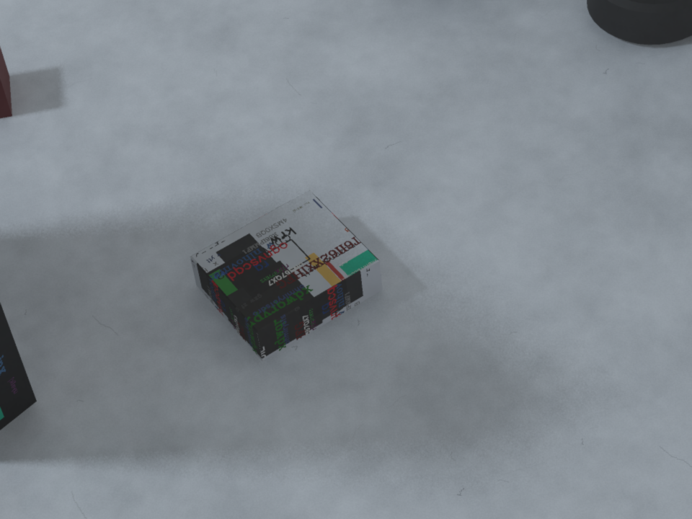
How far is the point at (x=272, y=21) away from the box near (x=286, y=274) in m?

0.255

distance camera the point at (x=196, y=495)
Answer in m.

0.883

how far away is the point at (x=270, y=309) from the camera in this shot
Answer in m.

0.928

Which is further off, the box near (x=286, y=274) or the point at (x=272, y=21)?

point at (x=272, y=21)

